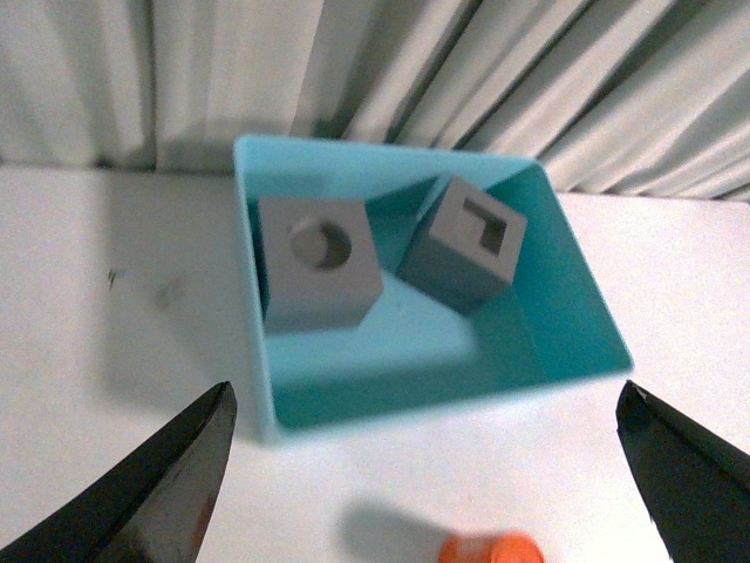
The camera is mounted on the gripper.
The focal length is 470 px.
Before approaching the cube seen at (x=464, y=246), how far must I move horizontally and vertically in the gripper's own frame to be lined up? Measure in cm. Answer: The sideways and vertical offset from the gripper's axis to the cube seen at (x=464, y=246) is 7.2 cm right and 10.7 cm down.
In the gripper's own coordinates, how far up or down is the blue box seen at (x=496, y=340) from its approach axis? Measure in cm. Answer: The TCP, moving up or down in the gripper's own frame to center on the blue box seen at (x=496, y=340), needs to go 22.1 cm down.
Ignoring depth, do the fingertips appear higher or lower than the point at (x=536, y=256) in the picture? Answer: The fingertips are lower in the picture.
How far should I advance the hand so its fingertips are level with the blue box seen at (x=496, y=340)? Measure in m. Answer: The blue box seen at (x=496, y=340) is 0.316 m ahead.
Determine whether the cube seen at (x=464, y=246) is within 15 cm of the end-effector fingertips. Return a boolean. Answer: false
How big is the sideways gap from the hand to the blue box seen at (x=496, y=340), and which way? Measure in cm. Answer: Close to 11.8 cm right.
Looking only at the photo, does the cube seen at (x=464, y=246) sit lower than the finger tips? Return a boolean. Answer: False.
